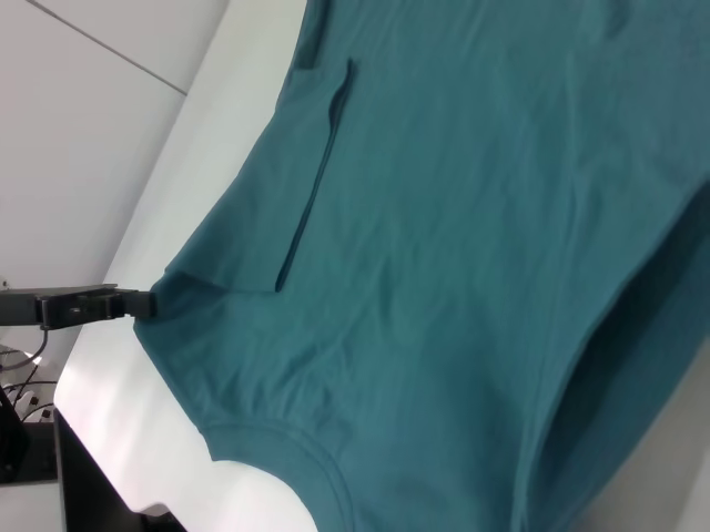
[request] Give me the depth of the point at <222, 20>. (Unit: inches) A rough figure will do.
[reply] 38 inches.
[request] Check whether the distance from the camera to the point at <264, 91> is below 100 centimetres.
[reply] Yep.
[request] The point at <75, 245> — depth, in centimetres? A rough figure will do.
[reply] 93 centimetres.
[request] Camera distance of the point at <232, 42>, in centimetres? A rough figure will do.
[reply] 87 centimetres.
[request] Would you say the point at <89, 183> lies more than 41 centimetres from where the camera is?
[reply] Yep.
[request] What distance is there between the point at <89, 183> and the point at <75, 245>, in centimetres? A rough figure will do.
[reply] 9 centimetres.
